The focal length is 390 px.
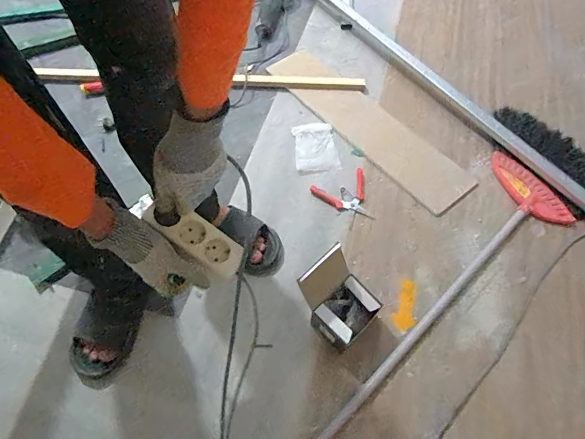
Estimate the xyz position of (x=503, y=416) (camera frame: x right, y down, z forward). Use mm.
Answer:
(400, 373, 742)

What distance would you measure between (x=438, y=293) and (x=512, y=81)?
0.813 metres

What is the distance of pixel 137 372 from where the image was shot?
2.603 ft

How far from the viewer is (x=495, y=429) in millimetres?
726

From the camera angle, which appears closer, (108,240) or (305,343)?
(108,240)

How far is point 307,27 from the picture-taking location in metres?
1.397

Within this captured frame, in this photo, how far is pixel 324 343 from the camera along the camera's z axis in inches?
32.23

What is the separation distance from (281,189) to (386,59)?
0.616 metres

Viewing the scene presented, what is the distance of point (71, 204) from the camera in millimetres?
433

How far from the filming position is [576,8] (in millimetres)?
1498

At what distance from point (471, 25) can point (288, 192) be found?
99.3 centimetres

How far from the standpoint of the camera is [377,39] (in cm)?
128.1

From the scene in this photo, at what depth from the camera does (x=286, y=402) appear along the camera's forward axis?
761 mm

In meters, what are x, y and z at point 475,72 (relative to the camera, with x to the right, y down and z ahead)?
(0.594, -0.477, 1.277)

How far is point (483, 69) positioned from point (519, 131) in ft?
1.096

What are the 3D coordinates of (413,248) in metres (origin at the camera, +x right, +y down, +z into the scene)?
(0.286, 0.068, 0.924)

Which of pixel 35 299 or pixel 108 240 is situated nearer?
pixel 108 240

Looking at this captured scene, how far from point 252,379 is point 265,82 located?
2.830 ft

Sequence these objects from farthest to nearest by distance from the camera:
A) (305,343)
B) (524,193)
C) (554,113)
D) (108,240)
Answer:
(554,113) > (524,193) > (305,343) > (108,240)

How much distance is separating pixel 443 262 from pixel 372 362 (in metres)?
0.291

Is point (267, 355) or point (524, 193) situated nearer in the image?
point (267, 355)

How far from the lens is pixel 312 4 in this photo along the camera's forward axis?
1.405 meters

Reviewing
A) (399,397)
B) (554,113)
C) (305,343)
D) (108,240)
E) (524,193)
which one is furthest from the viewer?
(554,113)
